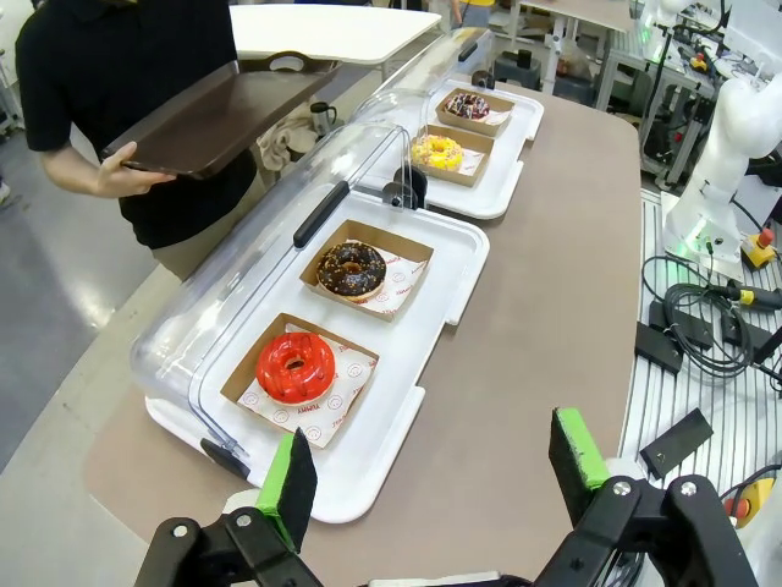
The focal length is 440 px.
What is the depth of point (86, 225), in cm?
199.6
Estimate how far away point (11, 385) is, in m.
1.405
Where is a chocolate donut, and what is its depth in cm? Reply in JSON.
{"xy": [351, 269], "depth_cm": 59.0}
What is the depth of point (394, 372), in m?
0.519
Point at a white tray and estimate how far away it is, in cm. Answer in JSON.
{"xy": [354, 465], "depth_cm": 45.2}
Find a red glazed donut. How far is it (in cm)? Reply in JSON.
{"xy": [295, 372], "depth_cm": 48.7}
